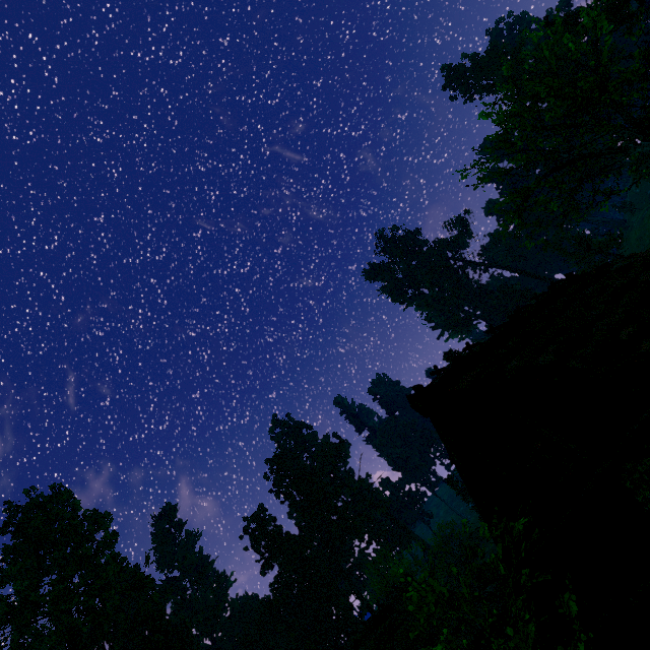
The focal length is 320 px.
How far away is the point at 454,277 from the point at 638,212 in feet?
141

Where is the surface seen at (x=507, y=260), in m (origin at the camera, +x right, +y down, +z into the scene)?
(39.65, -14.03, 70.69)

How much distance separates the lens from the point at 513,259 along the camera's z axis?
219 ft

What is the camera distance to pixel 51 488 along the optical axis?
2046 inches

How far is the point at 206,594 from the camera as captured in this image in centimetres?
7075

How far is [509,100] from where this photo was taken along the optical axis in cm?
1711

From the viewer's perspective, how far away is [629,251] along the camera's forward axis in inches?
2621

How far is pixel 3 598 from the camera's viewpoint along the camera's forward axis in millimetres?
38562

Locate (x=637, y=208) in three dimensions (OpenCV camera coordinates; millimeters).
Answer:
(68287, -25427, 71062)

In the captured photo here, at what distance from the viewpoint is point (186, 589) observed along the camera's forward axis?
76.1m

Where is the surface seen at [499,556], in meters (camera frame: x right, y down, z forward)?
(3.88, 5.14, 7.23)

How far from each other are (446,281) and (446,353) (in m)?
32.7

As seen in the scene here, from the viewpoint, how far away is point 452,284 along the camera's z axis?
79062 mm

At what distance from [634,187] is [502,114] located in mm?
88724

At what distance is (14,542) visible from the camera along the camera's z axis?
4253 centimetres
